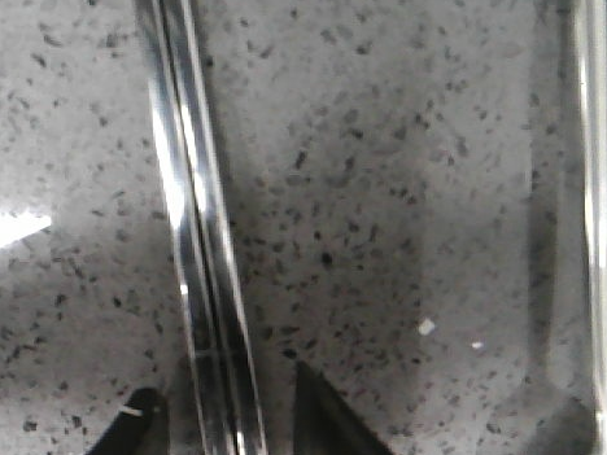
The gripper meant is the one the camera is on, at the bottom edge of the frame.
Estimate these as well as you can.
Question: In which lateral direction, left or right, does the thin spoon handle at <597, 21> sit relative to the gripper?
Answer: right

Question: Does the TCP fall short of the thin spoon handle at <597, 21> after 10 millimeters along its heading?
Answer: yes

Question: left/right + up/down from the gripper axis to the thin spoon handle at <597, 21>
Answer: right 67 millimeters and up 70 millimeters

